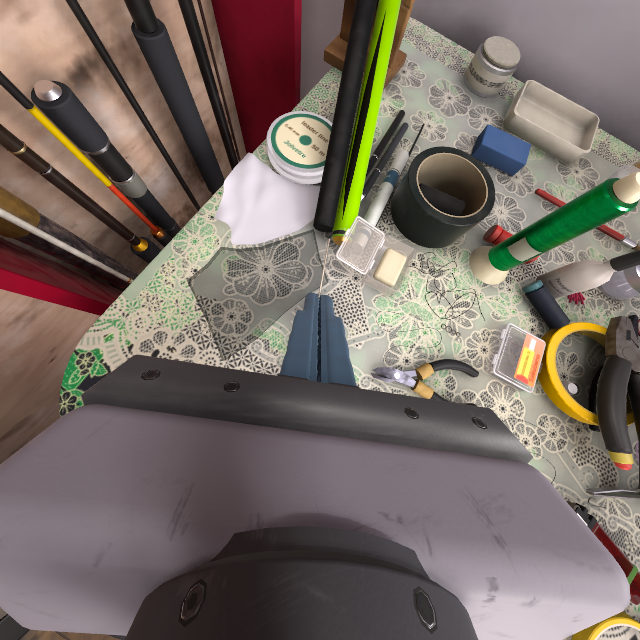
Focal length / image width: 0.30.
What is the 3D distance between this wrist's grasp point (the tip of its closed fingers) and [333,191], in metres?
0.115

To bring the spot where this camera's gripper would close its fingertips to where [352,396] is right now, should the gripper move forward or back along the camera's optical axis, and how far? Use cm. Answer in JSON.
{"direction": "back", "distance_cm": 13.2}

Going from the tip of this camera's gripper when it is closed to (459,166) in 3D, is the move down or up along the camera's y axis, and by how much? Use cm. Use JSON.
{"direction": "up", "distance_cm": 14.8}

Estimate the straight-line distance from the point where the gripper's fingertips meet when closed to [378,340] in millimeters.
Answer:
70

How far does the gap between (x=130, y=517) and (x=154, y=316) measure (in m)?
0.208

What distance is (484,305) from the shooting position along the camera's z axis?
24.3 cm

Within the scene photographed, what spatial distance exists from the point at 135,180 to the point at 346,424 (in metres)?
0.423

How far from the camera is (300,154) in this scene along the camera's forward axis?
239mm

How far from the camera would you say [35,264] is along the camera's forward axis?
23.6 cm

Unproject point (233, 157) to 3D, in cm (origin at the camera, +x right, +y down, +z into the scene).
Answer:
(-15.1, -28.3, 39.2)

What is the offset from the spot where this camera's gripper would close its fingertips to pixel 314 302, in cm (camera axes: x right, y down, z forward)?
(-0.2, -0.1, -2.8)

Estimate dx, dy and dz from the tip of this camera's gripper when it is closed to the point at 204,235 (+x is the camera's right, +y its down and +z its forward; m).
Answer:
(-0.114, -0.072, 0.019)

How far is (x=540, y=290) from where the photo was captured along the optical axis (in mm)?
235

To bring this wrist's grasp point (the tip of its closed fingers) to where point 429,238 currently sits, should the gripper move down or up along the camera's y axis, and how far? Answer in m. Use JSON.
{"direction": "up", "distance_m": 0.072}

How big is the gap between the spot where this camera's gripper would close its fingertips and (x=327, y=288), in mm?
30

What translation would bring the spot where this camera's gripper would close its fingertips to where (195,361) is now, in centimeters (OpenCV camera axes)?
(-10.9, 5.0, -0.7)

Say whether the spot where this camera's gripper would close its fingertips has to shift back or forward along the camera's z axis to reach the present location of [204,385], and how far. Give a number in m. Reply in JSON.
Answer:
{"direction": "back", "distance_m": 0.140}

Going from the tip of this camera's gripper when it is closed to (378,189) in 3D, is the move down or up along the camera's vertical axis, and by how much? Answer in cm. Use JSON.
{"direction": "up", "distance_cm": 13.2}

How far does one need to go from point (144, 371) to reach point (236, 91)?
0.537m

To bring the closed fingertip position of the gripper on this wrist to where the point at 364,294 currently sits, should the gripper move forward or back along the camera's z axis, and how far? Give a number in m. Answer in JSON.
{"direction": "forward", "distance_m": 0.023}
